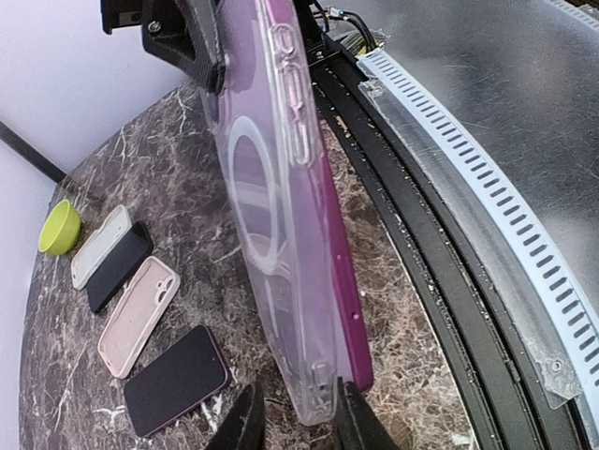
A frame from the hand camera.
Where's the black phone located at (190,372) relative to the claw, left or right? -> left
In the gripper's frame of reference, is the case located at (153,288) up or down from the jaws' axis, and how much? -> down: 5.1 in
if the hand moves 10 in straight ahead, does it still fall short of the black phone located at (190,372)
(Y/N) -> N
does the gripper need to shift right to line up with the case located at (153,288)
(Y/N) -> N
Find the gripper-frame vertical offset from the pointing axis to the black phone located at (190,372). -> down: 6.2 in
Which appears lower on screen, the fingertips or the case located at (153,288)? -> the fingertips
